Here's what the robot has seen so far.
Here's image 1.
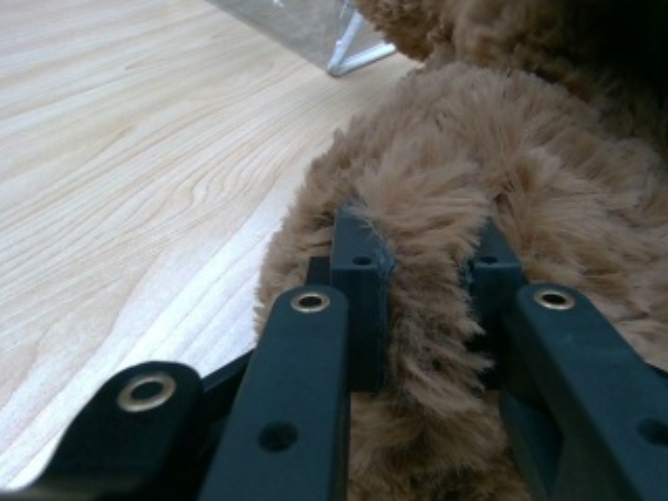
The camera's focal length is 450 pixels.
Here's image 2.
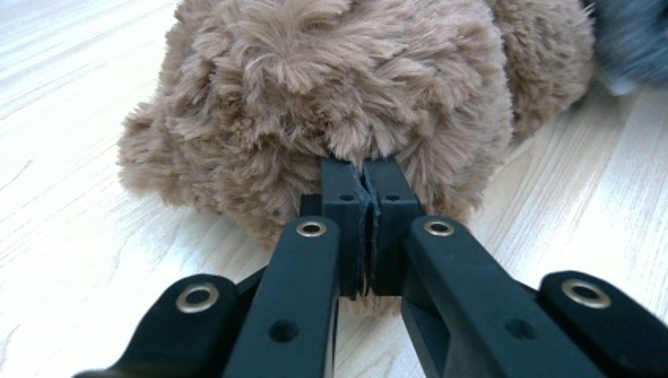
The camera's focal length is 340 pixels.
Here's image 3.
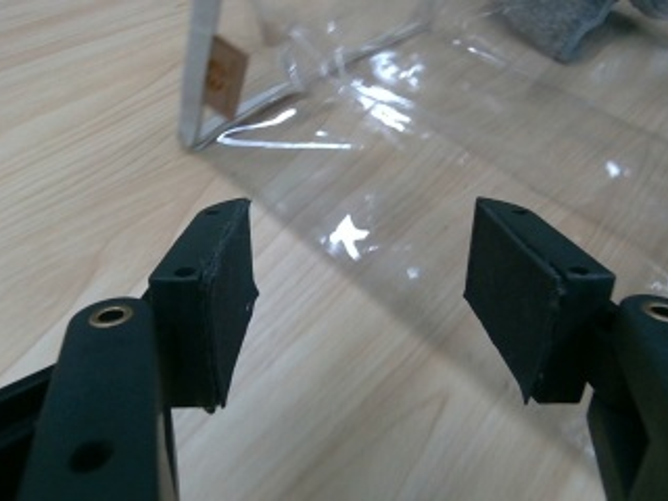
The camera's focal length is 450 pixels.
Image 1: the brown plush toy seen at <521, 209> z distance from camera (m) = 0.099
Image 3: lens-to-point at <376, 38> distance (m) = 0.303
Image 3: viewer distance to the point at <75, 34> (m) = 0.284
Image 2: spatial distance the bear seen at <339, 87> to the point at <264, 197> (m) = 0.045
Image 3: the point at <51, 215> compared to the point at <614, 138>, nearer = point at <51, 215>
